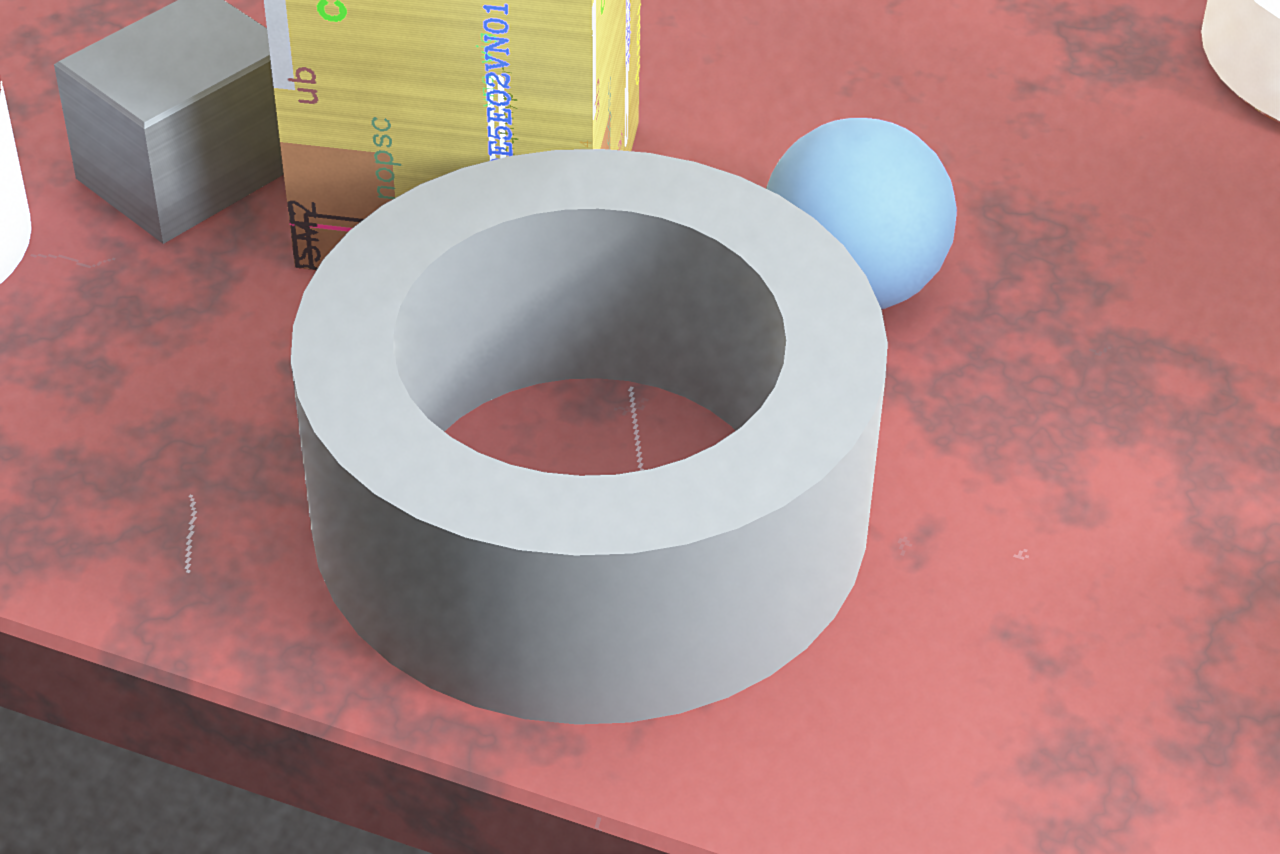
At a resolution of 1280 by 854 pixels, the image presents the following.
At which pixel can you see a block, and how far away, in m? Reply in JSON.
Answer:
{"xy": [174, 115], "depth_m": 0.543}

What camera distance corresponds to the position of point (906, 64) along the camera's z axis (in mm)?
616

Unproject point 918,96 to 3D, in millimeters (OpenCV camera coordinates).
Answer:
(69, -82, 607)

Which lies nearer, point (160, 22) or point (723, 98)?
point (160, 22)

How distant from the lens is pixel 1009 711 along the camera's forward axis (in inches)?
18.48

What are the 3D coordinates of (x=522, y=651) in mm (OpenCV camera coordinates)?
(-22, 42, 452)

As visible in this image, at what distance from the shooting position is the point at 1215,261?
564mm

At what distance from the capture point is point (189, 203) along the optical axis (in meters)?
0.561

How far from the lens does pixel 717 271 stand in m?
0.498

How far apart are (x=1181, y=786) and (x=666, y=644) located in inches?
3.95

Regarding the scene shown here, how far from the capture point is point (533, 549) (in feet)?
1.420

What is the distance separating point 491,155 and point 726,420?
0.076 metres

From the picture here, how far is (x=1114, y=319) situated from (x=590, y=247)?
0.410ft

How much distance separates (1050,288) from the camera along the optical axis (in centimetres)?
55.6

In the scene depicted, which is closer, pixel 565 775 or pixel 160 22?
pixel 565 775

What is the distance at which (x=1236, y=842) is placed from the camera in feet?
1.471

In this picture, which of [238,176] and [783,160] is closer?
[783,160]

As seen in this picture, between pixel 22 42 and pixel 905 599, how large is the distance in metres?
0.279
